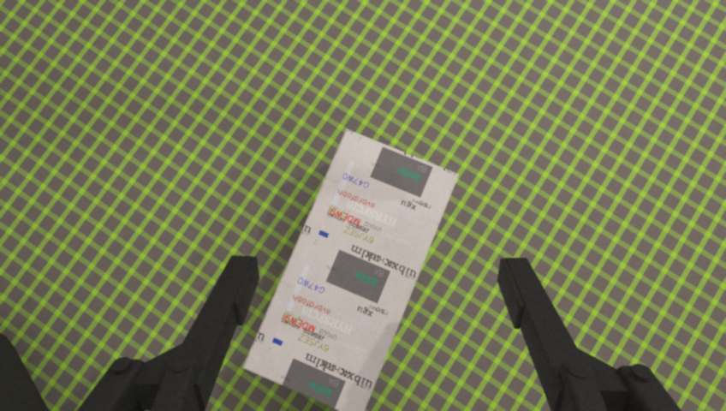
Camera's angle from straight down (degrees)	8
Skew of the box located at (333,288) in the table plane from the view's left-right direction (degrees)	67
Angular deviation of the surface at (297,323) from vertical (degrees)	90
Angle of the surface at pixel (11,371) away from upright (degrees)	0
